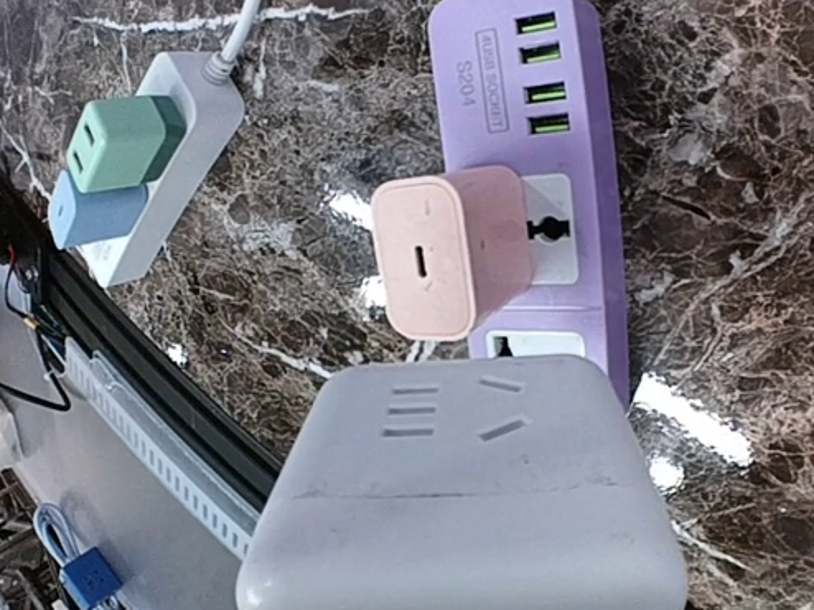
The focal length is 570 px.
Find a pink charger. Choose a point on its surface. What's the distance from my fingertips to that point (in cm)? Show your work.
Where the fingertips would meet: pixel (474, 604), depth ≈ 9.4 cm
Pink charger: pixel (452, 249), depth ≈ 13.7 cm
Forward = object depth − fingertip depth = 13.7 − 9.4 = 4.3 cm
Right of the fingertips ≈ -0.5 cm
Down from the fingertips ≈ -6.8 cm
Straight-line distance = √(forward² + right² + down²) = √(4.3² + (-0.5)² + (-6.8)²) = 8.1 cm
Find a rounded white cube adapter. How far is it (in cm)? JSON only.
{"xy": [463, 548], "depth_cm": 6.1}
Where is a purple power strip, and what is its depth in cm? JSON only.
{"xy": [526, 35], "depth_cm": 15.3}
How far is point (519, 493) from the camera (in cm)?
6.9
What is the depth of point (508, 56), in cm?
15.7
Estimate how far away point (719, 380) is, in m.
0.19
